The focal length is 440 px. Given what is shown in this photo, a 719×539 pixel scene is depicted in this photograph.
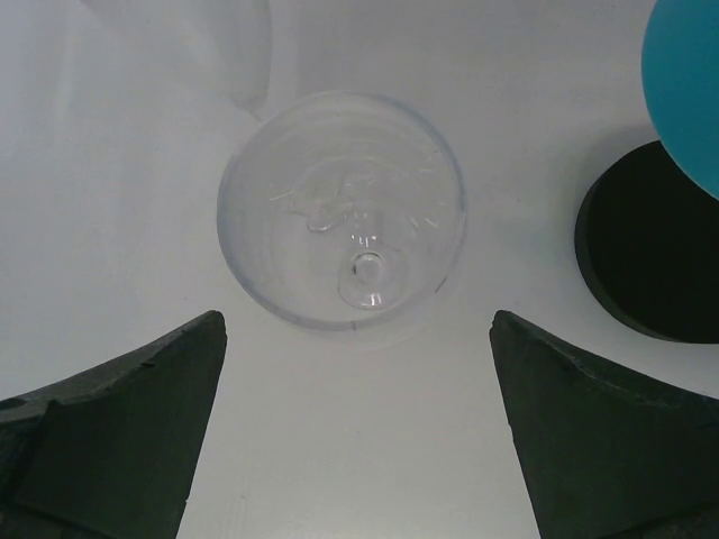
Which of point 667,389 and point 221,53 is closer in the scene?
point 667,389

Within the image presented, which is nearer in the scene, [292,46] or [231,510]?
[231,510]

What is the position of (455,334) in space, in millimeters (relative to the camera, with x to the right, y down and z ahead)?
(56, 40, 268)

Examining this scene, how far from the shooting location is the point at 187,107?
0.31 meters

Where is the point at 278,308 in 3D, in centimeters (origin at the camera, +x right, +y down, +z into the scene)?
(-5.4, 2.5, 28.1)

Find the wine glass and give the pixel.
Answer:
(343,224)

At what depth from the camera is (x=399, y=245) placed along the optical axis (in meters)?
0.28

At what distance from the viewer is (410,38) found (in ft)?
0.99

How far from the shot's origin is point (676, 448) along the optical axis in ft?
0.20

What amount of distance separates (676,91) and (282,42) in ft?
0.90

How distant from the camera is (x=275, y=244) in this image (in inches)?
11.32

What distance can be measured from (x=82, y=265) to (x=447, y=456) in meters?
0.27

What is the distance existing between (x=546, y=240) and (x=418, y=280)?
83mm

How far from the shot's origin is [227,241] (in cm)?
29.1

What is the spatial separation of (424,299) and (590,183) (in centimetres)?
12.8

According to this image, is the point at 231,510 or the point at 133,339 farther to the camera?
the point at 133,339

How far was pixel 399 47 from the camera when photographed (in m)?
0.30

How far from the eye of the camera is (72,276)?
0.976ft
